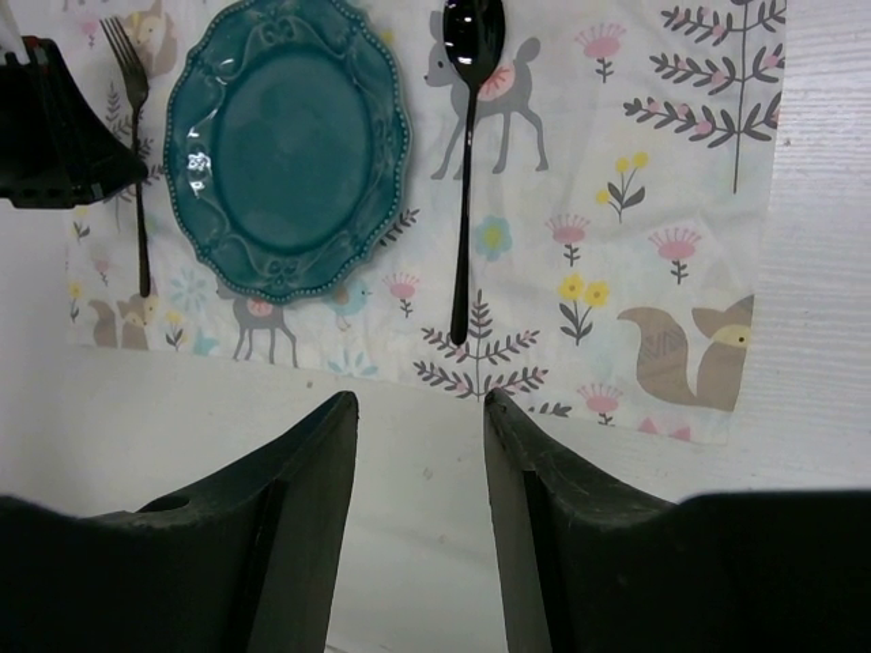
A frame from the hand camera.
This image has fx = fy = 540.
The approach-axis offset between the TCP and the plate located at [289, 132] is 25.8 cm.
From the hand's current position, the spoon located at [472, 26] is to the right.
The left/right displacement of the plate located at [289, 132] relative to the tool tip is 9.5 cm to the left.
